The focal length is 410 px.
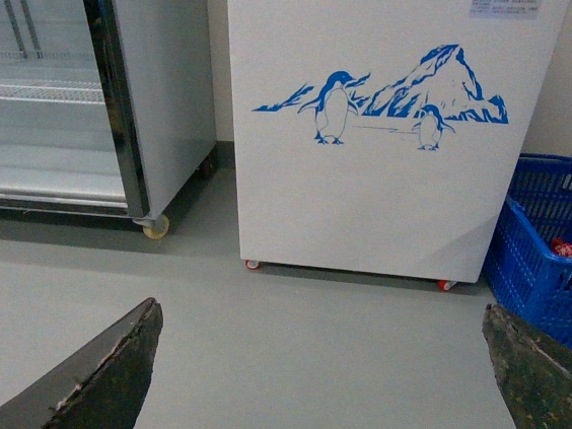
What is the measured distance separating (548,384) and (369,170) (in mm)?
684

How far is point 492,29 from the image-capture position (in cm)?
60.2

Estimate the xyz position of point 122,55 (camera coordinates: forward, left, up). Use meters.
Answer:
(0.719, 0.288, 0.280)

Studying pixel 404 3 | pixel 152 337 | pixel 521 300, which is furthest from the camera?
pixel 521 300

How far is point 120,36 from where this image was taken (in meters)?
0.705

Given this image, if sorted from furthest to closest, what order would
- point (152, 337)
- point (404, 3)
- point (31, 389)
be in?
point (404, 3) → point (152, 337) → point (31, 389)

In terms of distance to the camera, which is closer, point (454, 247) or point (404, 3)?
point (404, 3)

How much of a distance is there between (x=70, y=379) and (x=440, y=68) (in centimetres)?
68.2

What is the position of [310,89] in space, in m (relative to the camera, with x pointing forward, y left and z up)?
(0.686, -0.042, 0.208)

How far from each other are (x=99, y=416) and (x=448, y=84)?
687 millimetres

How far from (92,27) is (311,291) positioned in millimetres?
640

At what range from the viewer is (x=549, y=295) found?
0.676 metres

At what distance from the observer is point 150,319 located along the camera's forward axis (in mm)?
92

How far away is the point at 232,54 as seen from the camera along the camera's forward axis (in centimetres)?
67.9

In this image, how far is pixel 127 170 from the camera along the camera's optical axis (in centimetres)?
81.2

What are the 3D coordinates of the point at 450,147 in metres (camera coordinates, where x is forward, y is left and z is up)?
(0.695, -0.282, 0.114)

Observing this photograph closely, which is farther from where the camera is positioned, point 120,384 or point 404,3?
point 404,3

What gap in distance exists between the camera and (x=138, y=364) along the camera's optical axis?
85mm

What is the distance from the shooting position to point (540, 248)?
0.669 meters

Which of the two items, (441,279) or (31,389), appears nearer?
(31,389)

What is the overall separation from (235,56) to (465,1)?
14.00 inches

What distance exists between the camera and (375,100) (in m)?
0.677
